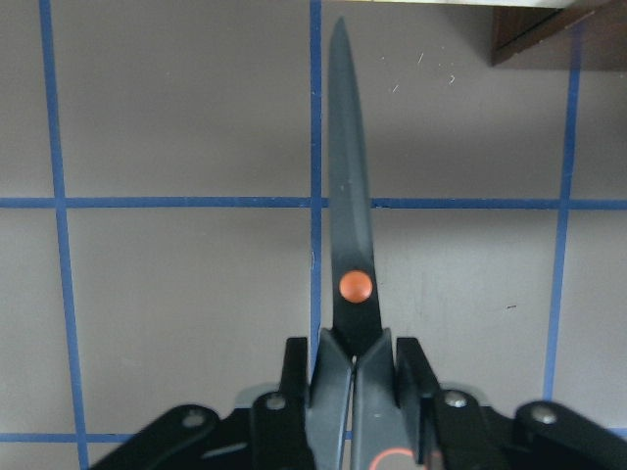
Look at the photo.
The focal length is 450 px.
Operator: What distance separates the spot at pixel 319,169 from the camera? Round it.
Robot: The spot at pixel 319,169 sits about 43 cm away.
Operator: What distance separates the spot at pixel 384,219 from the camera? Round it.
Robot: The spot at pixel 384,219 sits about 44 cm away.
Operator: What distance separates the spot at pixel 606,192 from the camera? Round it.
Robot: The spot at pixel 606,192 sits about 44 cm away.
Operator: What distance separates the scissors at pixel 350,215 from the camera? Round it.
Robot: The scissors at pixel 350,215 sits about 14 cm away.
